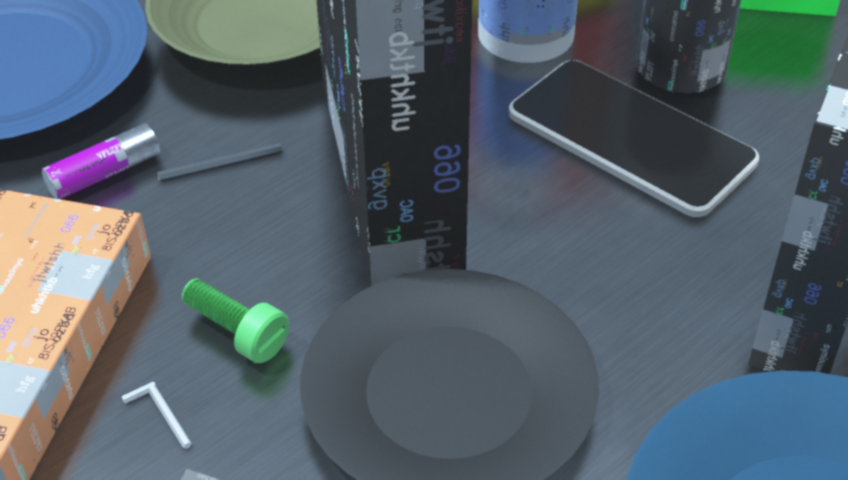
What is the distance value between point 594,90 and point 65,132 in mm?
345

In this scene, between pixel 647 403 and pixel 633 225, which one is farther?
pixel 633 225

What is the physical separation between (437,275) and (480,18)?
0.784ft

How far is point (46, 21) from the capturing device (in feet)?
2.963

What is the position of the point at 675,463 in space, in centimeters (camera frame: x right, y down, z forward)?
(12.3, 10.9, 62.4)

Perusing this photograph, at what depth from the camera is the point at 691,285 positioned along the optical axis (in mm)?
726

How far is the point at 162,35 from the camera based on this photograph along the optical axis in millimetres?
856

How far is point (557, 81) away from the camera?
84.4cm

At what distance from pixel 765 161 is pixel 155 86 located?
0.403 metres

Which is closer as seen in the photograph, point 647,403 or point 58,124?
point 647,403

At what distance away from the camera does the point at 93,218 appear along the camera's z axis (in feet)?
2.349

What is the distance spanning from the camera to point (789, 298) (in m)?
0.640

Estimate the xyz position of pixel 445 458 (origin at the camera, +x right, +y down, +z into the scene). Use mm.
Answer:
(11, 110, 640)

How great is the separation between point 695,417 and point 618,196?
0.182m

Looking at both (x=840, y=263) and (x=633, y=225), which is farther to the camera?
(x=633, y=225)

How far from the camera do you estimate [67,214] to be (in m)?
0.718

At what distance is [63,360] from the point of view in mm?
652
